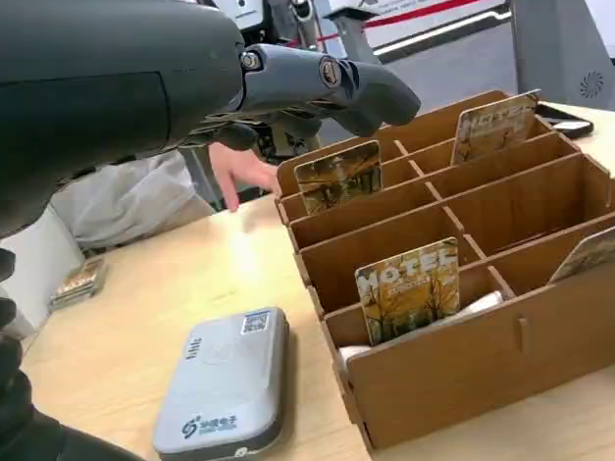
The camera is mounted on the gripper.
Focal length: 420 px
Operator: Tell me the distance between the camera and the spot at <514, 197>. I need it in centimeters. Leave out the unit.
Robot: 28.9
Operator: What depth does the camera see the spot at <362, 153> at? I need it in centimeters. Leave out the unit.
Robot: 27.3
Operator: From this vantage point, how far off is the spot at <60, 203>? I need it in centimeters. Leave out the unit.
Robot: 64.0
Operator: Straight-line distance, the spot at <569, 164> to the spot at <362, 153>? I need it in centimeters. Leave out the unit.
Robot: 14.3
